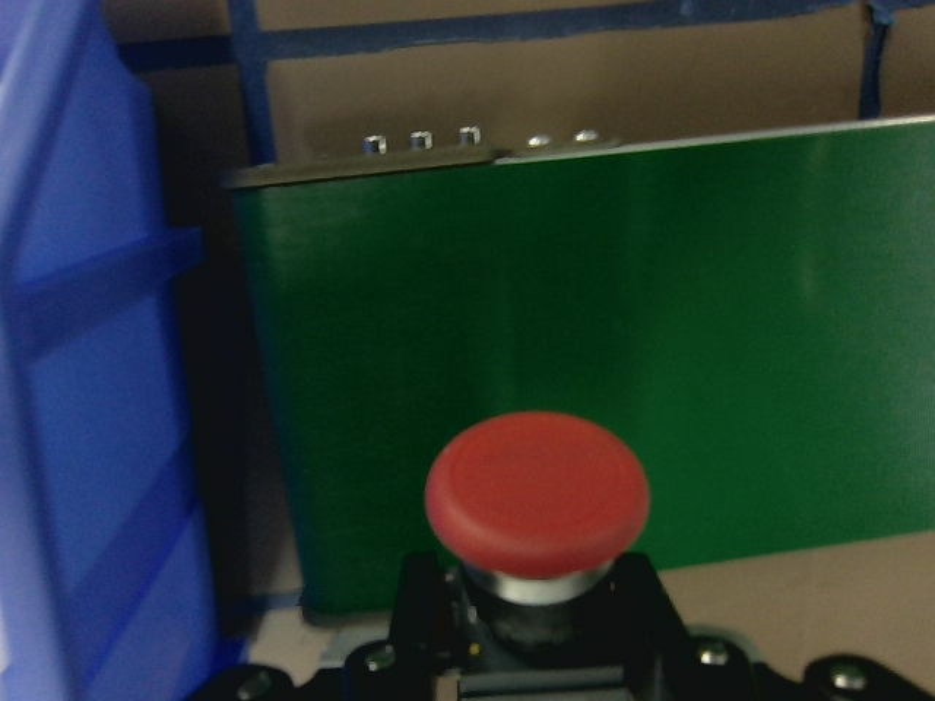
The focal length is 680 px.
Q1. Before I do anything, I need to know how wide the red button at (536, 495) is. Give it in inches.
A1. 1.7 in.

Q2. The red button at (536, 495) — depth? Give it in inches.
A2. 5.2 in.

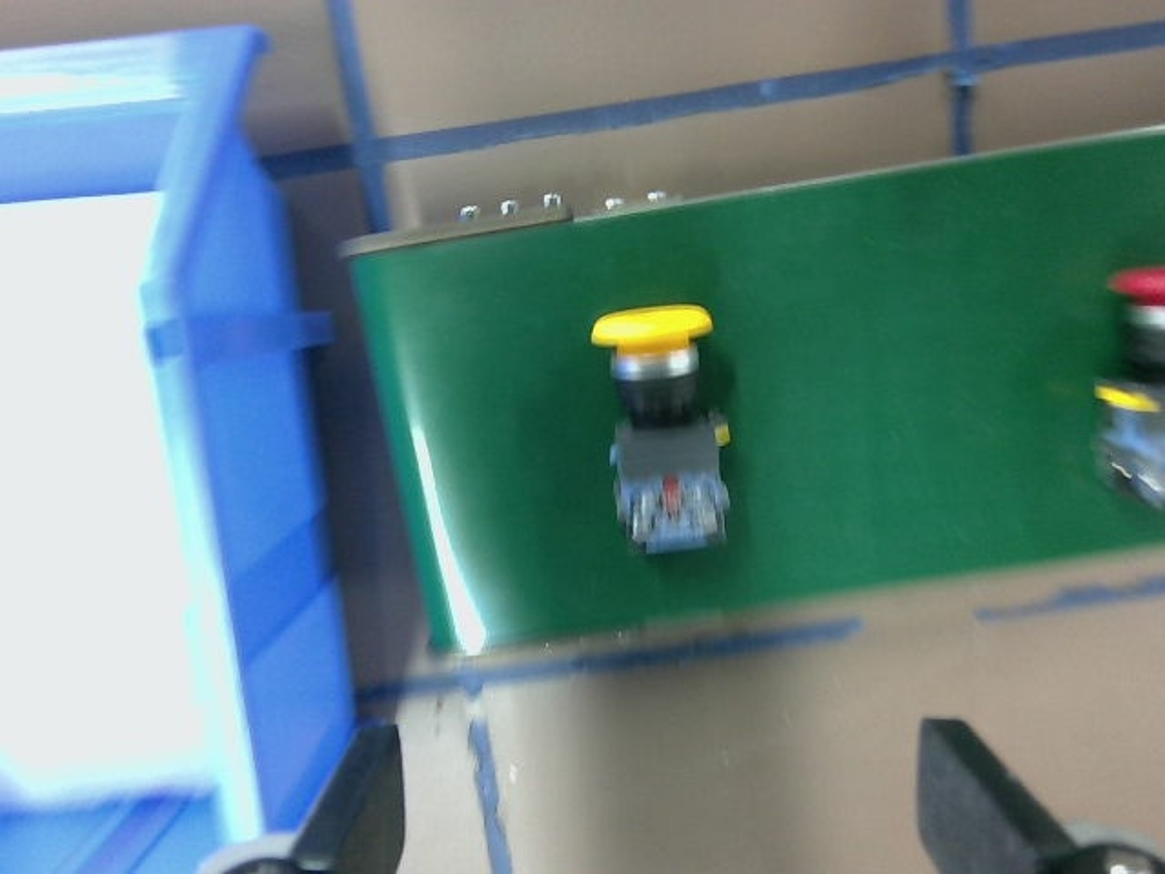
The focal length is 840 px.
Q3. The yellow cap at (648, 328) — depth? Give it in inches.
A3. 10.9 in.

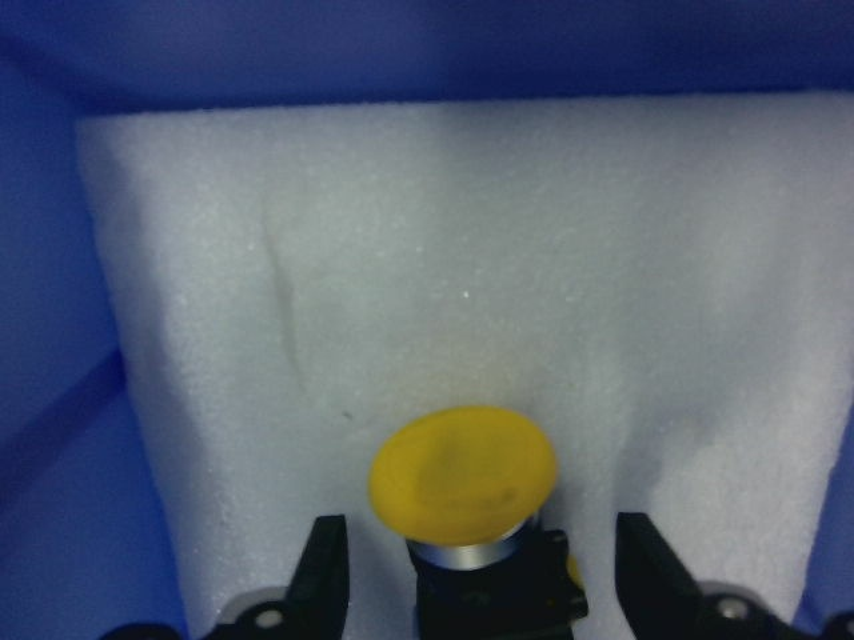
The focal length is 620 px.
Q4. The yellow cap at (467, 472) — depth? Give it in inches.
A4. 4.9 in.

